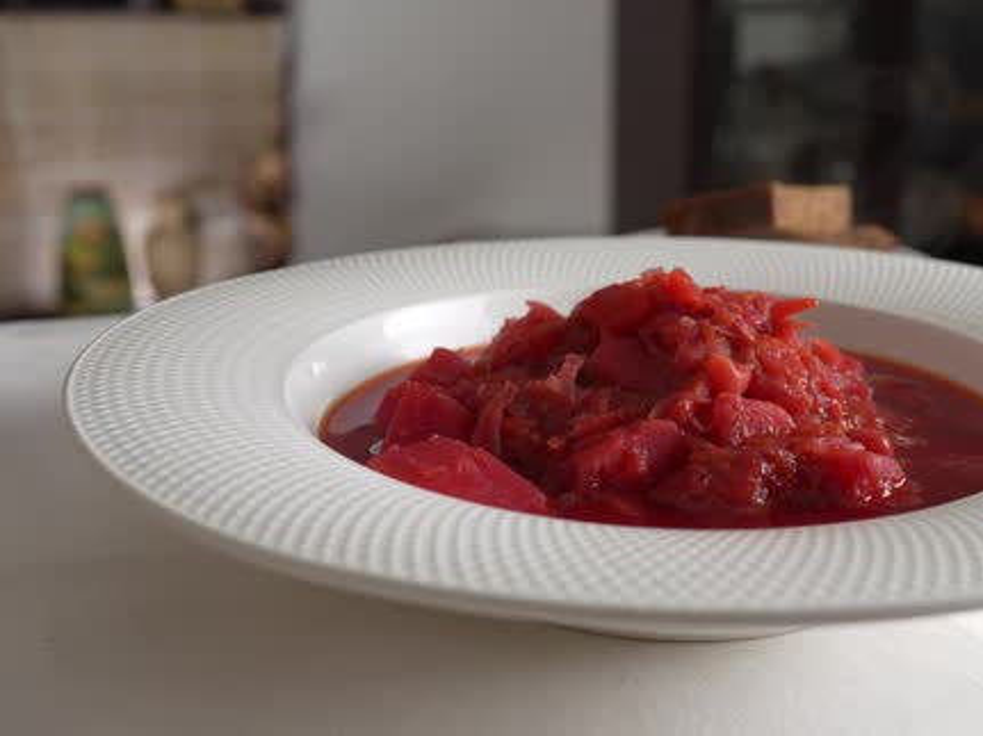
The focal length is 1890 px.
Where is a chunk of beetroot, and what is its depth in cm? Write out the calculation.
Pixel: (461, 475)
Opposite edges: (372, 459), (546, 497)
Apparent size = √((546 − 372)² + (497 − 459)²) = 178 px
Actual size ≈ 3.7 cm
Distance = focal length × actual size / apparent size = 1890 × 3.7 / 178 = 39.3 cm
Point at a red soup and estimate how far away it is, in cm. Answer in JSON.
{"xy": [676, 420], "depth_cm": 41.5}
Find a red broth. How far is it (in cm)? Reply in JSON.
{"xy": [902, 390], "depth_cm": 48.9}
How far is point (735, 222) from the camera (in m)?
0.621
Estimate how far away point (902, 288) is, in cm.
52.5
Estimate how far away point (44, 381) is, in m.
0.492
